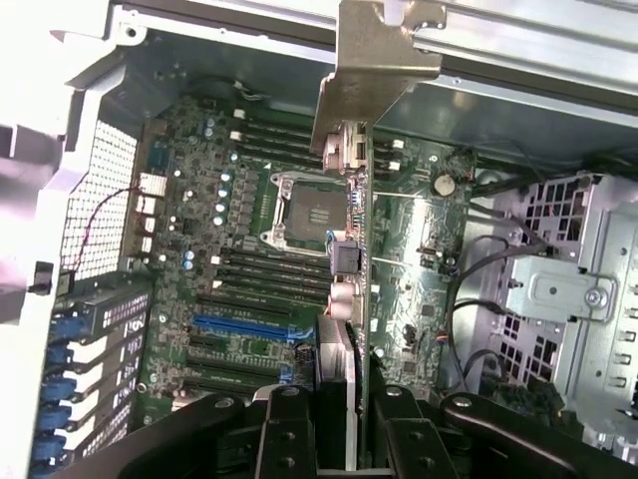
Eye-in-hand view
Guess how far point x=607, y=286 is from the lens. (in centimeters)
Approximately 30.8 cm.

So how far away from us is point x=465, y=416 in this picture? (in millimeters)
Depth: 96 mm.

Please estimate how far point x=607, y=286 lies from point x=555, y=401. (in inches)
The distance is about 3.9 in.

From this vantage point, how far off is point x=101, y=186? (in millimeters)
Approximately 279 mm.

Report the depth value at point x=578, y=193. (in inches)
12.6 in, roughly.

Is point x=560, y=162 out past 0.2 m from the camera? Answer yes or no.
Yes

